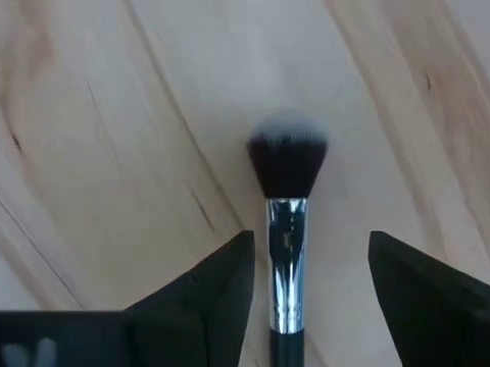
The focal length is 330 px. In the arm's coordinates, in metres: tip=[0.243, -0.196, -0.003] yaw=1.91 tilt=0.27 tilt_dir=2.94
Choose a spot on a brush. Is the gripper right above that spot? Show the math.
Brush: at (287, 204)
Spot straight below the gripper: (308, 235)
Offset right in the picture ≈ -0.008 m
Offset up in the picture ≈ 0.011 m
Picture right, in the arm's axes = (cos(yaw), sin(yaw)) = (cos(1.91), sin(1.91)) = (-0.333, 0.943)
Picture up, in the arm's axes = (-sin(yaw), cos(yaw)) = (-0.943, -0.333)
Move = offset right · picture right + offset up · picture up = -0.008 · (-0.333, 0.943) + 0.011 · (-0.943, -0.333) = (-0.008, -0.011) m
New position = tip + move = (0.243, -0.196) + (-0.008, -0.011) = (0.235, -0.207) m
Length of the move = √((-0.008)² + (-0.011)²) = 0.014 m
Lined up (within 0.02 m)? 0.014 < 0.02, so yes
